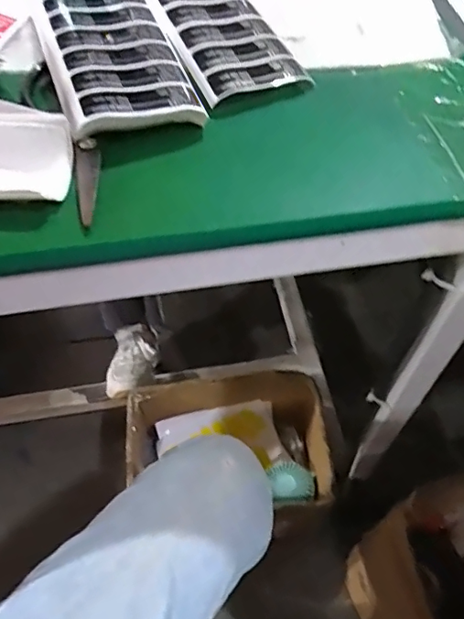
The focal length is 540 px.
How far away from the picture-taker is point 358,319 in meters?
1.240

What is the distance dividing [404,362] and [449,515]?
46.1cm

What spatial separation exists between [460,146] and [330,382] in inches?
35.36

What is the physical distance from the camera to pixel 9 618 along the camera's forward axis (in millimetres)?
405

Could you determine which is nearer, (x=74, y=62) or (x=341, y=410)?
(x=74, y=62)

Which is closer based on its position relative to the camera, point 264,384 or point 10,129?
point 10,129

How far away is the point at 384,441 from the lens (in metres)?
0.769

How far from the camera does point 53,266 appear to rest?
13.90 inches

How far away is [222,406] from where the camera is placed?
3.376 feet

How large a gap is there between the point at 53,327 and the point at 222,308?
0.383 m

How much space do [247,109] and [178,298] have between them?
31.51 inches

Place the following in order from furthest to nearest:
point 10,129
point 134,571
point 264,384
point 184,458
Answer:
point 264,384 > point 184,458 > point 134,571 > point 10,129

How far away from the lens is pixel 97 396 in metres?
1.086

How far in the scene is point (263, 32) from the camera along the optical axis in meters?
0.447

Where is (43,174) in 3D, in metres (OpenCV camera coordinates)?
(-0.133, -0.095, 0.387)

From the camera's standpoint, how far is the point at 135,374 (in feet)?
3.359

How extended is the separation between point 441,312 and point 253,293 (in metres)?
0.769

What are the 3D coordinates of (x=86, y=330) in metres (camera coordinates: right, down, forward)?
(-0.332, 0.048, 1.229)

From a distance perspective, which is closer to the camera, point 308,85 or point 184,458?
point 308,85

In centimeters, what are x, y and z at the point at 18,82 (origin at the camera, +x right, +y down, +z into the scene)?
(-17.4, -18.4, 45.1)

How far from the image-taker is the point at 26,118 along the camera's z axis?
1.216 feet

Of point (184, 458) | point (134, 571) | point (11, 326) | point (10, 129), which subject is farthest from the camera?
point (11, 326)

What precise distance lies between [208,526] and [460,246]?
0.303m
